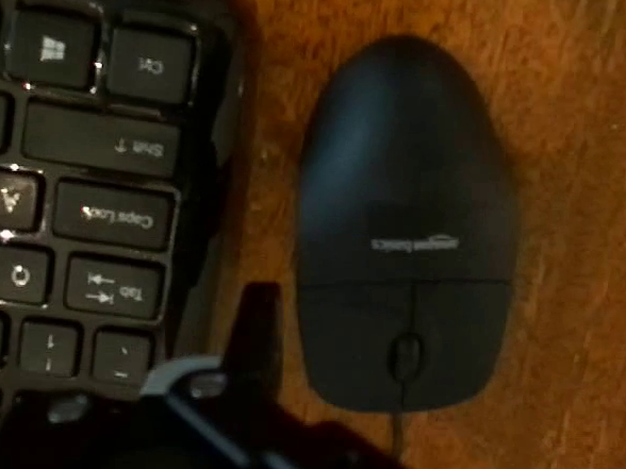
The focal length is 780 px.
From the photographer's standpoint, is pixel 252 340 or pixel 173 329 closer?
pixel 252 340

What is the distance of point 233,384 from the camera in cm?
11.8

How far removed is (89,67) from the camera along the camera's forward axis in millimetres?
192

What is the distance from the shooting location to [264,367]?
0.129 m

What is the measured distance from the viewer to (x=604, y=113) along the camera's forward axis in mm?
221

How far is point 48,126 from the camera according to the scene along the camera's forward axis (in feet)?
0.637

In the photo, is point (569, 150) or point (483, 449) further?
point (483, 449)

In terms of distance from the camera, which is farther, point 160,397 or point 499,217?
point 499,217

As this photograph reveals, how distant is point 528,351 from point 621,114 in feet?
0.251

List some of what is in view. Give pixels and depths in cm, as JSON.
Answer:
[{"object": "mouse", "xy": [406, 184], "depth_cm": 19.5}]

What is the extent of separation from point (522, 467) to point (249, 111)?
5.62 inches

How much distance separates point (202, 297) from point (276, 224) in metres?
0.031

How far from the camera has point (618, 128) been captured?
22.2 centimetres

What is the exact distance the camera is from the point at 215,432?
0.106 meters

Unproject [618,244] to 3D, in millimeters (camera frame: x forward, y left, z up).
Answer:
(232, -92, -3)

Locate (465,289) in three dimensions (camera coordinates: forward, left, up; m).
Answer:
(0.207, -0.041, -0.015)

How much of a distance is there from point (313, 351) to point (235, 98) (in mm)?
70

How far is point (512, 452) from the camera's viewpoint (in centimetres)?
24.9
